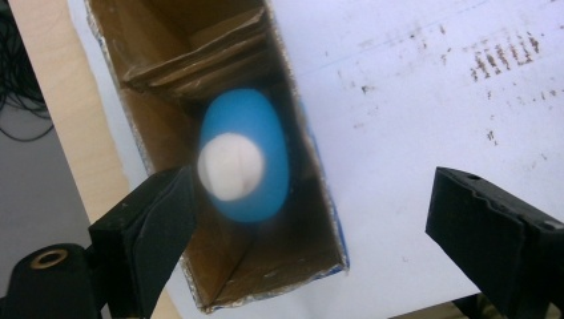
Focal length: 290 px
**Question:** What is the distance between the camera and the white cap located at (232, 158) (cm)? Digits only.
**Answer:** 13.6

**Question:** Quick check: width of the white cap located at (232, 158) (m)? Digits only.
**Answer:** 0.031

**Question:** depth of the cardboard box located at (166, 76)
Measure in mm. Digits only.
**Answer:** 207

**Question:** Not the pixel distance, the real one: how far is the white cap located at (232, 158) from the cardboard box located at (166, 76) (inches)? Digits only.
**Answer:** 4.3

